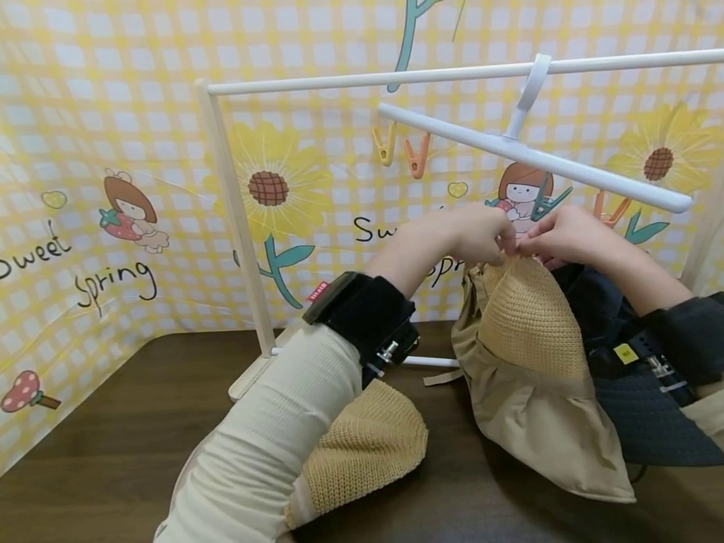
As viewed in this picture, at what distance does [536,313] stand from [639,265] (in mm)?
106

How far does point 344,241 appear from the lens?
0.608 m

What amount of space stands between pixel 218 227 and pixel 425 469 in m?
0.478

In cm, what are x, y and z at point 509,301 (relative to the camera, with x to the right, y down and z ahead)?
(15.3, 3.4, 36.8)

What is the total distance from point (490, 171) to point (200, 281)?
0.532 metres

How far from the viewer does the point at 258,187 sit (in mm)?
554

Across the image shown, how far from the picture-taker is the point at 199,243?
2.014 feet

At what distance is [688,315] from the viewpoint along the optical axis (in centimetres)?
23.2

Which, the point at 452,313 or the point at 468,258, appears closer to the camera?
the point at 468,258

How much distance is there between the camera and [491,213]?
1.010 feet

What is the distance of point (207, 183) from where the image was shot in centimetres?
56.1

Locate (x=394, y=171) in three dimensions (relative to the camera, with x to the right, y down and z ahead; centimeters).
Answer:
(4.9, -16.7, 55.1)

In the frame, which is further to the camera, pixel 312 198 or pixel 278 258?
pixel 278 258

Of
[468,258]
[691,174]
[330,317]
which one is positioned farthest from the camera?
[691,174]

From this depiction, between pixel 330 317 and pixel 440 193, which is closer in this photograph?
pixel 330 317

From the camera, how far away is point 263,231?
0.592 m

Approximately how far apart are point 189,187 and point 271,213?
12.0 centimetres

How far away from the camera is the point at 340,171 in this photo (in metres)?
0.547

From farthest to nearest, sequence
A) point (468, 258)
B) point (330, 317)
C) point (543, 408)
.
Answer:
point (543, 408), point (468, 258), point (330, 317)

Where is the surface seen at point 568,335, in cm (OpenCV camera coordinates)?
(19.1, 6.6, 32.5)

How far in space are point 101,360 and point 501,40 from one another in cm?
80.3

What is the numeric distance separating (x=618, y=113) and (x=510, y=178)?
182 mm

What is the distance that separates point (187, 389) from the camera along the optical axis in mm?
607
